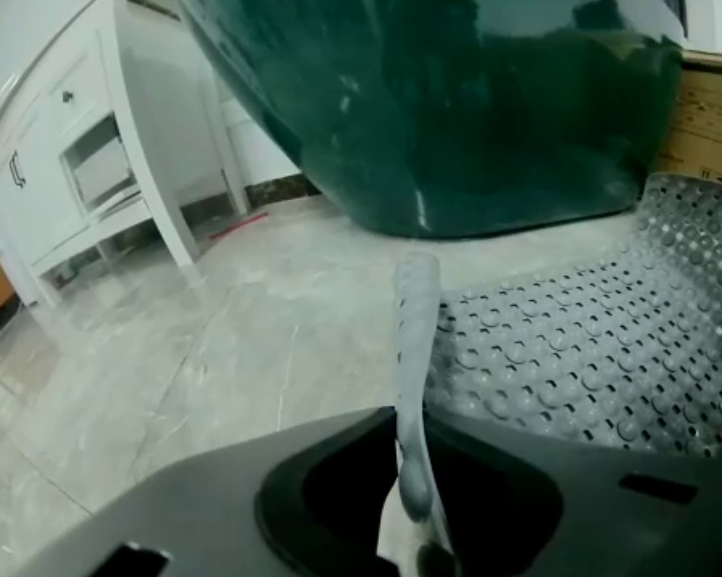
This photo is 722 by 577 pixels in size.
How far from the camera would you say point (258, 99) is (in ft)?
1.061

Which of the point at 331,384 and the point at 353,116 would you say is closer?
the point at 331,384

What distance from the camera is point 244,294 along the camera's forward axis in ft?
1.333

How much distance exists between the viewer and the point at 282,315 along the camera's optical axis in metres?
0.337

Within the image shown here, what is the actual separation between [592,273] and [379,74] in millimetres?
392

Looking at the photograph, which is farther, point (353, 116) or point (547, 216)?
point (547, 216)

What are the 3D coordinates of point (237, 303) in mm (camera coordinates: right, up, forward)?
(-200, -24, 384)

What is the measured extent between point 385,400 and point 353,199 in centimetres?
34.5

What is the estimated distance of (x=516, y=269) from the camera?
0.313 meters

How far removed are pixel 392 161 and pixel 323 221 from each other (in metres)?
0.319

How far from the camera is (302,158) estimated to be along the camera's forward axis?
404mm

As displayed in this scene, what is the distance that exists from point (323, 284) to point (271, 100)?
0.979ft

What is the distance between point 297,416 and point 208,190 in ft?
3.247

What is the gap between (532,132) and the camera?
0.267m

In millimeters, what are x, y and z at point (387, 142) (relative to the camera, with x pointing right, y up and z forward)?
(33, 208, 316)

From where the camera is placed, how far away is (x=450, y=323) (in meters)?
0.252

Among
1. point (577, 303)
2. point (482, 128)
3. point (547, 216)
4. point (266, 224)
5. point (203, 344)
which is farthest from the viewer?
point (266, 224)

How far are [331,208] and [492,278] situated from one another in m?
0.522

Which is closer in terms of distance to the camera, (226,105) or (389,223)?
(389,223)

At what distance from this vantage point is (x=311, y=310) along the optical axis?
332 millimetres

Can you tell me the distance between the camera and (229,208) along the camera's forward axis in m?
0.926

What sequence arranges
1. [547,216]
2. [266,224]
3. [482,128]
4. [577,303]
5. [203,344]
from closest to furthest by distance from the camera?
1. [577,303]
2. [482,128]
3. [203,344]
4. [547,216]
5. [266,224]

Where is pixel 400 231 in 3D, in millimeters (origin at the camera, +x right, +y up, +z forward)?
(72, 107, 443)
